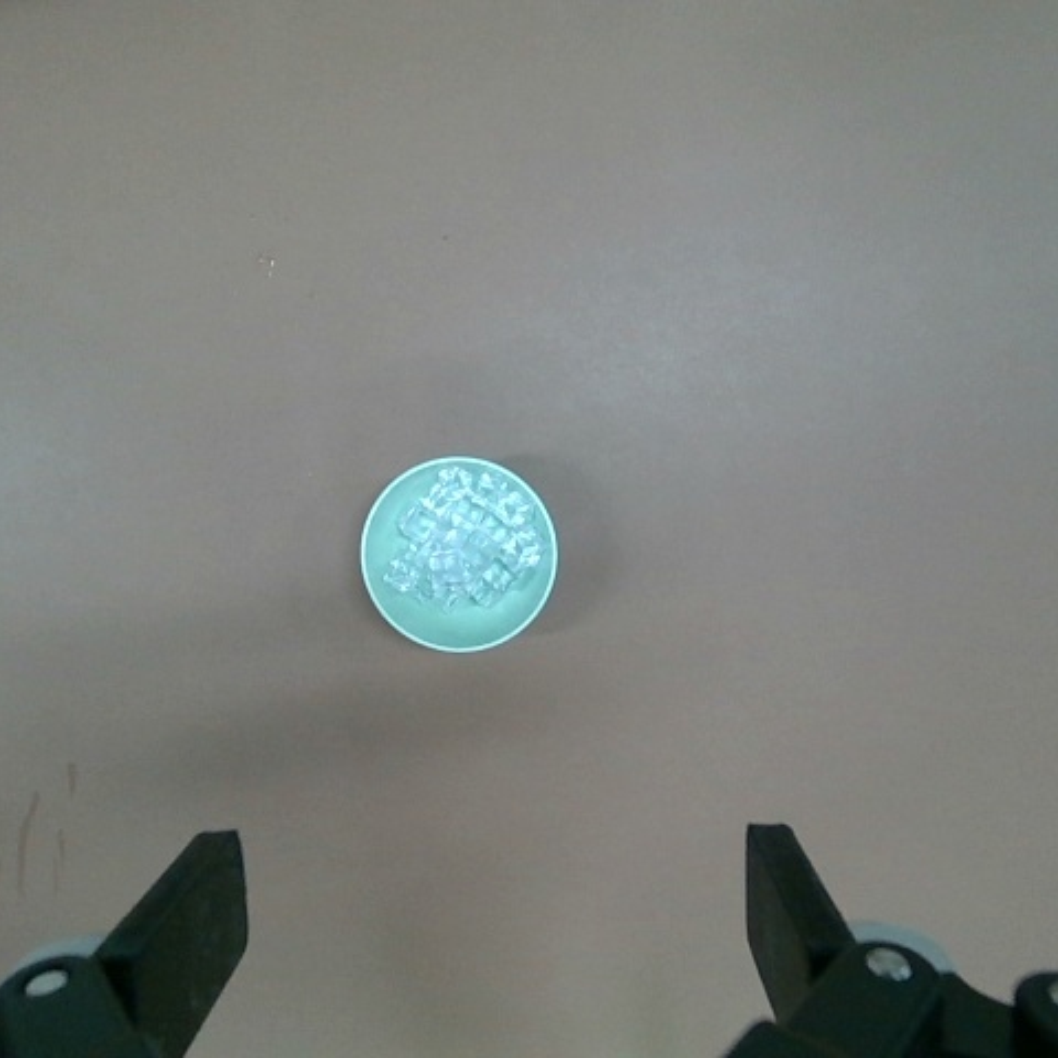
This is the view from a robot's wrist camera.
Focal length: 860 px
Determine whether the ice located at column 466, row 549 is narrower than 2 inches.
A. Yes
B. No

B. No

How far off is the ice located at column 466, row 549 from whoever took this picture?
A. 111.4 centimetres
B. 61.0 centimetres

B. 61.0 centimetres

